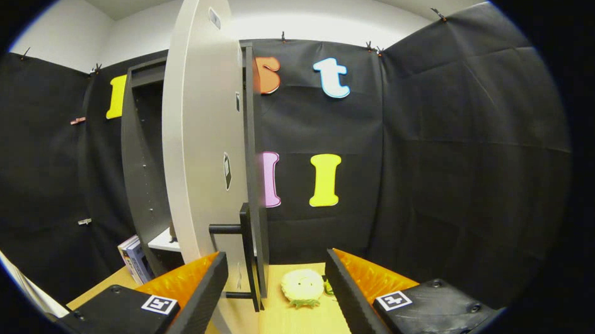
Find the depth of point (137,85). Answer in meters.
Maybe 0.433m.
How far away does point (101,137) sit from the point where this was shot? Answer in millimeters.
Depth: 761mm.
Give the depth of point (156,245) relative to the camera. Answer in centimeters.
I'd say 48.2cm.
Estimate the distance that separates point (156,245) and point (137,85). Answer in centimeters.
Estimated: 57.2cm.
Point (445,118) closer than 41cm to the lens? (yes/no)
No.
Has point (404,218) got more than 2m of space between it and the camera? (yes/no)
No.
